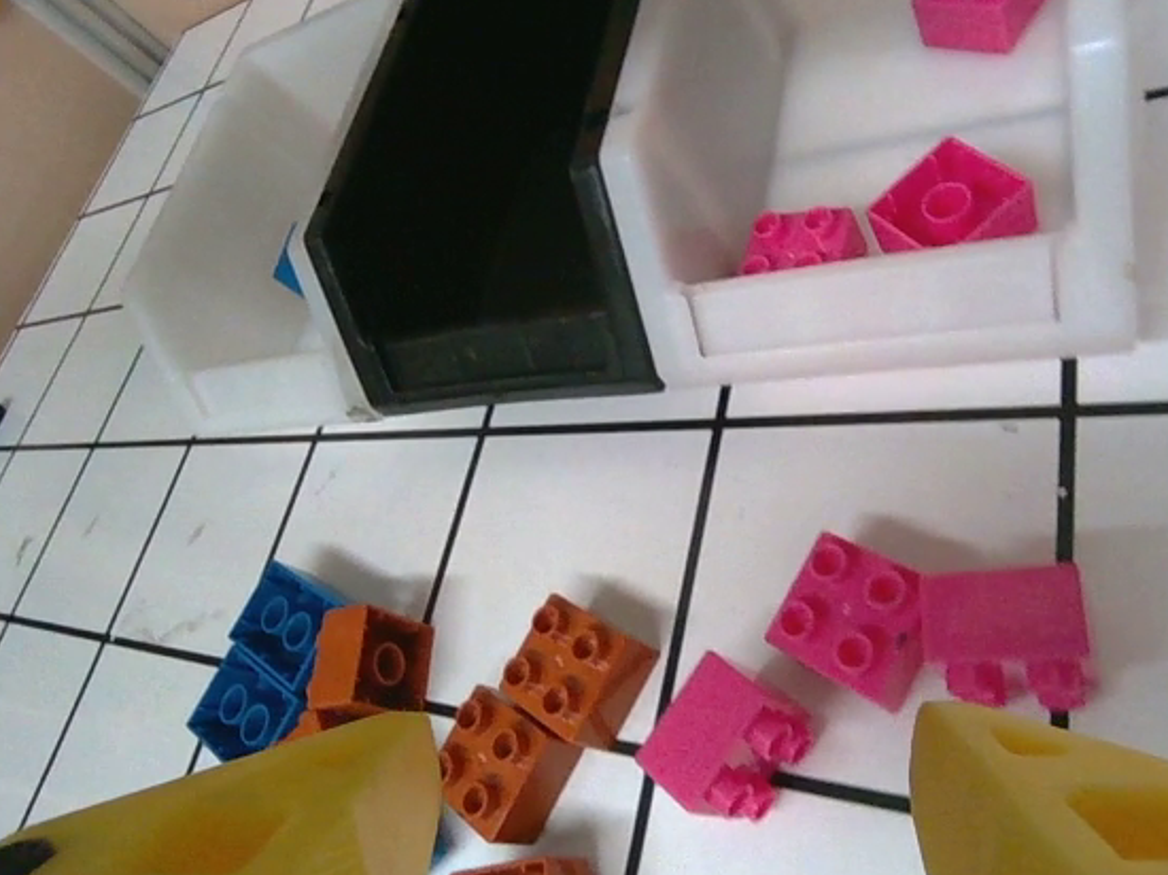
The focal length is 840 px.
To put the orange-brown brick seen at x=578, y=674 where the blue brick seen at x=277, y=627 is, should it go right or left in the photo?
Left.
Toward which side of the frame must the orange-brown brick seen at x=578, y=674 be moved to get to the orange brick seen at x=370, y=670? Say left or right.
Left.
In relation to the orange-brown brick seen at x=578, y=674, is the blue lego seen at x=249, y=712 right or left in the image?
Left.
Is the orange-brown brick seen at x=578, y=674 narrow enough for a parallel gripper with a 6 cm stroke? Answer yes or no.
Yes.
